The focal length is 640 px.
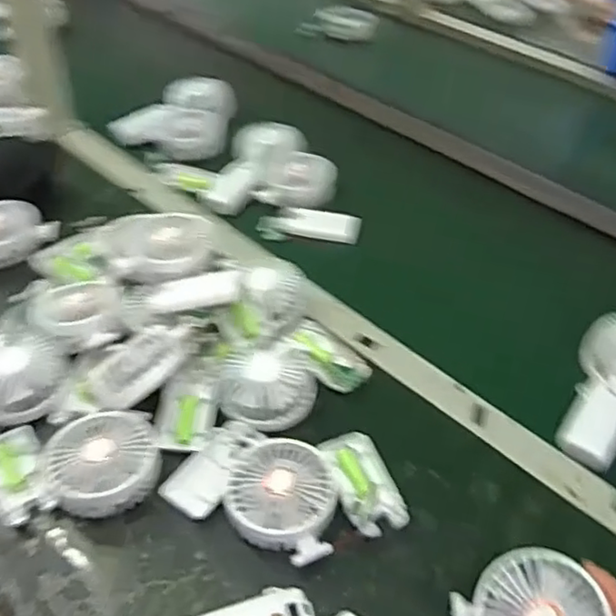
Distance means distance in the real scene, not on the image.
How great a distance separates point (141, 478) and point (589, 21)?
135.7 centimetres

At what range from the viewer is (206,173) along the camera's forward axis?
39.22 inches

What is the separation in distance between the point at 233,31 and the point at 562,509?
148.2 cm

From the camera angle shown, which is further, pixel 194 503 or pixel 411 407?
pixel 411 407

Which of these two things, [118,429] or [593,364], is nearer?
[118,429]

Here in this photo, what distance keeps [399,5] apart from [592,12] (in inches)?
16.43

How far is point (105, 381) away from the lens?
57.0 centimetres

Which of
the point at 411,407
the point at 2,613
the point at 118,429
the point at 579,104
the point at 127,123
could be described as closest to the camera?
the point at 2,613

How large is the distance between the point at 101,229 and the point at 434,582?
554mm

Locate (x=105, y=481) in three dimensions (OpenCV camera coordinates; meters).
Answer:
(-0.169, 0.148, 0.535)

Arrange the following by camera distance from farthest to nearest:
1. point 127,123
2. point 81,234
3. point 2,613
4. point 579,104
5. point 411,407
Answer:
point 579,104, point 127,123, point 81,234, point 411,407, point 2,613

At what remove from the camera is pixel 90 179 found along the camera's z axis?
0.900 meters

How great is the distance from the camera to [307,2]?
163.3 cm

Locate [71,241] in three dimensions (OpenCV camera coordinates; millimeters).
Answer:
(-281, -76, 784)

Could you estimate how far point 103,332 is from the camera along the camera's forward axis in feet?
2.106

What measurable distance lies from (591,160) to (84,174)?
0.825 metres

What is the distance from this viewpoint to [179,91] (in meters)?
1.061

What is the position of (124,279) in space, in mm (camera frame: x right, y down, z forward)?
(-191, -27, 680)

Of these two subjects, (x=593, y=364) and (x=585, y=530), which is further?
(x=593, y=364)

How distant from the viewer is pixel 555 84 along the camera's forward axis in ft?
3.805

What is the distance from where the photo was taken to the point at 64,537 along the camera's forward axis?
520mm

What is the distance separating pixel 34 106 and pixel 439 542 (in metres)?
0.872

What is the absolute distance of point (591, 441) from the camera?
59.1 cm
